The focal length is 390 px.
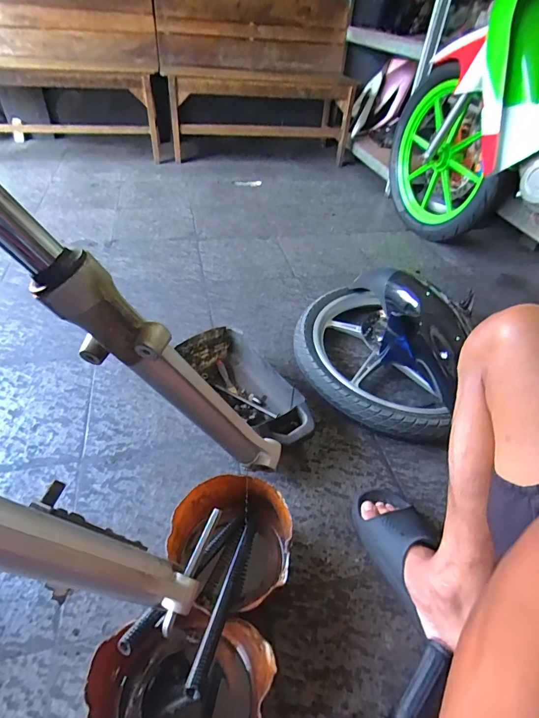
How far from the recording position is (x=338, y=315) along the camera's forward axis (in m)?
1.109

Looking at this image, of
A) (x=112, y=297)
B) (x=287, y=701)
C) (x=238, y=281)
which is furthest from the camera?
(x=238, y=281)

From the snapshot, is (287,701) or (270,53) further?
(270,53)

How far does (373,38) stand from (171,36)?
1.010 meters

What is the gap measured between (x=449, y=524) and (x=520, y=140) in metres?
0.968

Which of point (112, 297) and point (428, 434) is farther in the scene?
point (428, 434)

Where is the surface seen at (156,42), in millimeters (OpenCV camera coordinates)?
(-567, -1582, 1936)

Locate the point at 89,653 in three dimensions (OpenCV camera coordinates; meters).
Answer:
(-0.247, 0.405, 0.532)

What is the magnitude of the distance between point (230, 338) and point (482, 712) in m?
0.766

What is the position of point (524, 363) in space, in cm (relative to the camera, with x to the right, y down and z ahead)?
(28.1, 0.5, 42.7)

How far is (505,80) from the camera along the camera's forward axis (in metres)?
1.214

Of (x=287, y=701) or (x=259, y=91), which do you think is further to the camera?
(x=259, y=91)

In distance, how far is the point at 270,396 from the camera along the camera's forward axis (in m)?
0.865

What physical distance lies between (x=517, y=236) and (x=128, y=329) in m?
1.781

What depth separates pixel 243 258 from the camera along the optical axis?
1.344m

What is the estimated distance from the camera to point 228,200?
166.2cm

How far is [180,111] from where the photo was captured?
1.869 meters

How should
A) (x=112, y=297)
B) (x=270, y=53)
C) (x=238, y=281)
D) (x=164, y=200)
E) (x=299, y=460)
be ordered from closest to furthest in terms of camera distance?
(x=112, y=297) < (x=299, y=460) < (x=238, y=281) < (x=164, y=200) < (x=270, y=53)

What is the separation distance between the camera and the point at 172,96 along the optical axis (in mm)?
1806

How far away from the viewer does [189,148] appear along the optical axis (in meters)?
1.994

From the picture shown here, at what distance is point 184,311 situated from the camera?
1104 millimetres

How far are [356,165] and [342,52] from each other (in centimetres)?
66.2

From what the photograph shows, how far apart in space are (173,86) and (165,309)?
1289 millimetres
